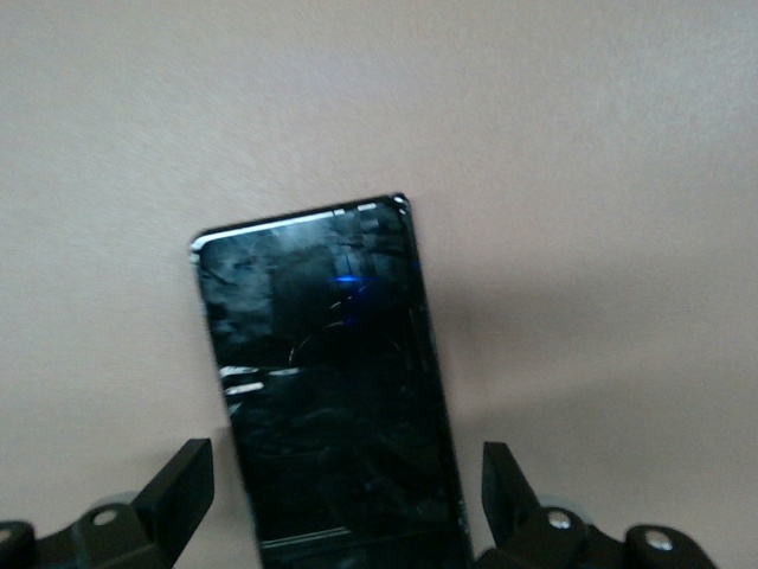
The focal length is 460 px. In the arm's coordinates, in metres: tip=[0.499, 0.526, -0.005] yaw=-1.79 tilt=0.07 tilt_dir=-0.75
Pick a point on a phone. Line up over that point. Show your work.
Phone: pixel (332, 391)
Spot straight below the gripper: (351, 453)
Error right in the image: about -0.006 m
Error up in the image: about 0.025 m
Image right, in the arm's axes = (cos(yaw), sin(yaw)) = (cos(-1.79), sin(-1.79)) = (-0.217, -0.976)
Image up, in the arm's axes = (-sin(yaw), cos(yaw)) = (0.976, -0.217)
Move = error right * image right + error up * image up = -0.006 * (-0.217, -0.976) + 0.025 * (0.976, -0.217) = (0.026, 0.000) m
Goal = tip + move = (0.499, 0.526) + (0.026, 0.000) = (0.525, 0.526) m
Distance to move = sqrt(0.026^2 + 0.000^2) = 0.026 m
Lined up before moving (within 0.02 m)? 0.026 >= 0.02, so no
